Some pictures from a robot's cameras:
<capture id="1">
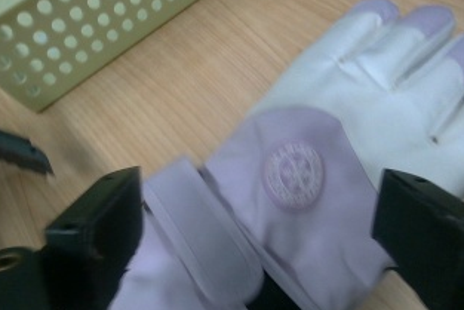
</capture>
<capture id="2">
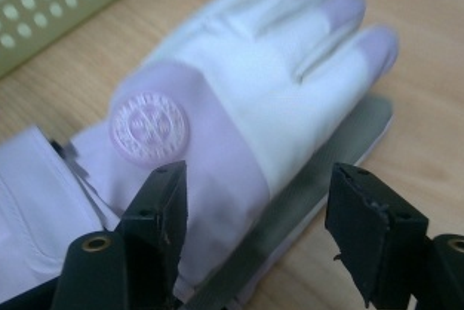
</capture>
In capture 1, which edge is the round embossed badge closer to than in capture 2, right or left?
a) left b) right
b)
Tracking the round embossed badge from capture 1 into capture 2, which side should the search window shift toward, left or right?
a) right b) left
b)
